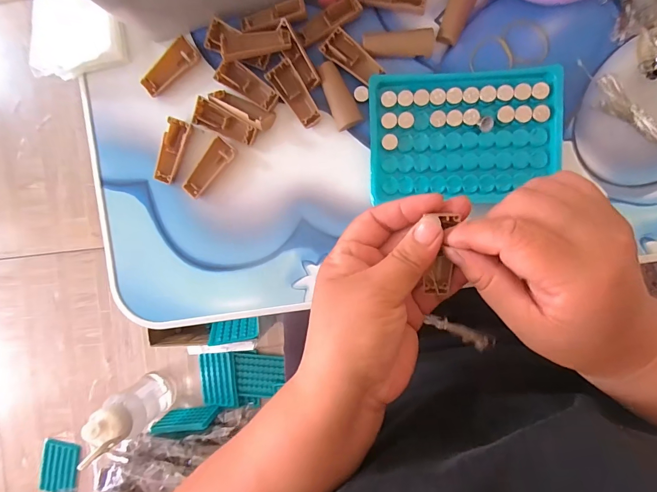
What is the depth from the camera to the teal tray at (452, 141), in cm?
26.2
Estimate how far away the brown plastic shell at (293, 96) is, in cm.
27.2
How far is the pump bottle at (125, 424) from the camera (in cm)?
74.4
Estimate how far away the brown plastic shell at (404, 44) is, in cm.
26.5
